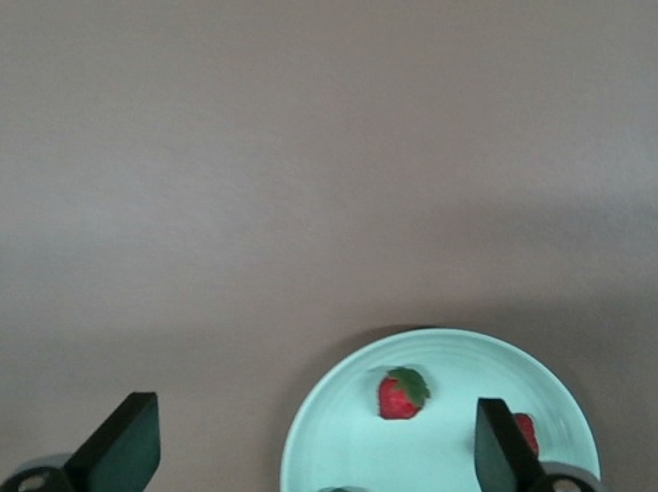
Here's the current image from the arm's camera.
Prompt: Is the gap between the fingertips and the plate @ (362, 441) smaller than 10 inches?
Response: yes

